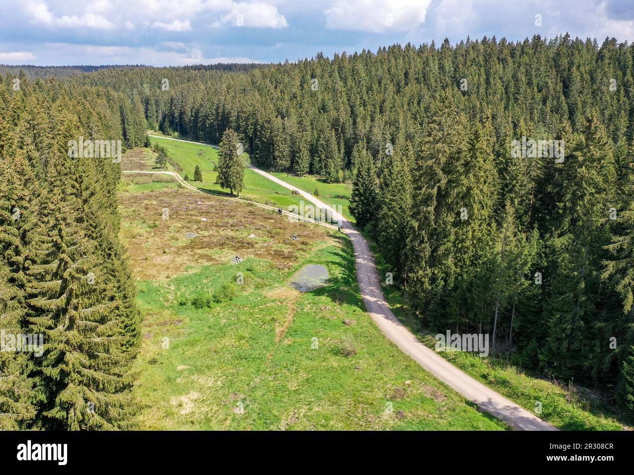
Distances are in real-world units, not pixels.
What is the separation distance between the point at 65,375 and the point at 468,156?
1424 inches

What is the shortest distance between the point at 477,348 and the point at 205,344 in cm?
2435

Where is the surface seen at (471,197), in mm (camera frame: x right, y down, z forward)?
(14933, -3906, 36100)

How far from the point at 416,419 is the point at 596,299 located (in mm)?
16573

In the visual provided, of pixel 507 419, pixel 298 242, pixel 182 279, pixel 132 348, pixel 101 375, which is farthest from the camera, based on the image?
pixel 298 242

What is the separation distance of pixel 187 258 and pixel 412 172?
105 ft

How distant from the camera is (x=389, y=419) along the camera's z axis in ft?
77.5

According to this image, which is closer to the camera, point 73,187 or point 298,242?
point 73,187

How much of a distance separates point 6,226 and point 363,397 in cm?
2539

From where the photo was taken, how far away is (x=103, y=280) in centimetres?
2598

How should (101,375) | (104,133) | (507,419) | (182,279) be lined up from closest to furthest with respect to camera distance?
(101,375) → (507,419) → (182,279) → (104,133)

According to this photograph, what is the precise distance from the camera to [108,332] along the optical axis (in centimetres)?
1911

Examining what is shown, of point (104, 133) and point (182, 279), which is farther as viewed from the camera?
point (104, 133)

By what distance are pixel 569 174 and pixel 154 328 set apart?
4613cm

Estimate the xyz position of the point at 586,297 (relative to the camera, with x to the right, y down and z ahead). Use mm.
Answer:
(19916, 4468, 27668)

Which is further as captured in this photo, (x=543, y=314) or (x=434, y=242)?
(x=434, y=242)

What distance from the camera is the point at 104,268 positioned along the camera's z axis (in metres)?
27.8

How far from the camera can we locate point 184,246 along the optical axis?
5613cm

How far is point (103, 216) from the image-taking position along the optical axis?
34.0 m

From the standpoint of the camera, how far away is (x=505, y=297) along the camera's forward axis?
103 ft

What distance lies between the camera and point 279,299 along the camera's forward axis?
141 feet

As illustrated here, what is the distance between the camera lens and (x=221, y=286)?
43792 millimetres

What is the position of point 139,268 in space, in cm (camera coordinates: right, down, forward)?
(-2255, 397, 4746)
